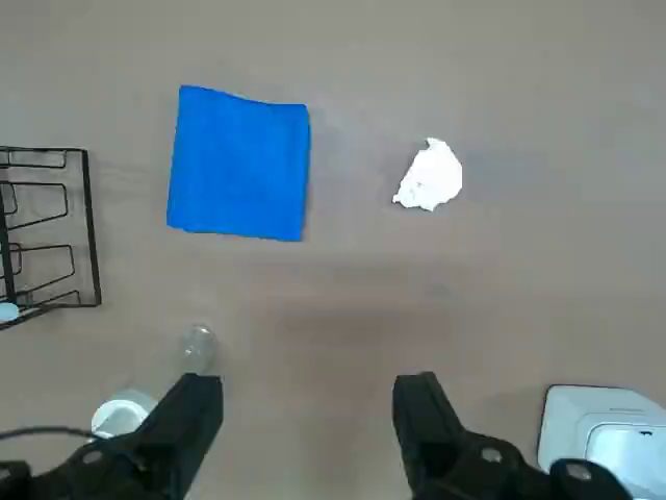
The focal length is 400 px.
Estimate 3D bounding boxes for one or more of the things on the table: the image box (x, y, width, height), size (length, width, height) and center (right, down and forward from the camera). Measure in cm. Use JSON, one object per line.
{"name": "blue cloth", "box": [166, 85, 144, 156], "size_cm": [18.6, 18.4, 3.8], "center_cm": [-12.6, -11.4, 55.4]}
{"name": "crumpled white paper", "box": [392, 138, 70, 73], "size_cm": [9.9, 7.2, 3.1], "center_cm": [13.7, -9.6, 55.7]}

